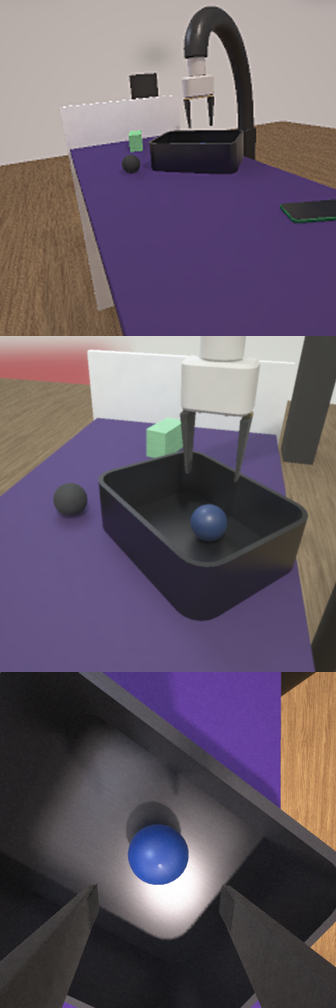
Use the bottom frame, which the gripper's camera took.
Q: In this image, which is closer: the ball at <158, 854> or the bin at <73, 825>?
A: The ball.
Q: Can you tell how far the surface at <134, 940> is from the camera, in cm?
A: 24.2 cm.
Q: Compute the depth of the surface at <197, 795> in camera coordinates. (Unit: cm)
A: 20.7 cm.
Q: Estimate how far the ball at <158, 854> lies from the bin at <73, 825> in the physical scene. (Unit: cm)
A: 10.4 cm.
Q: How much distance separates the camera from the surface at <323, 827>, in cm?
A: 122.4 cm.
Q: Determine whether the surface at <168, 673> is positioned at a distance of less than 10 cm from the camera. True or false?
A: False.
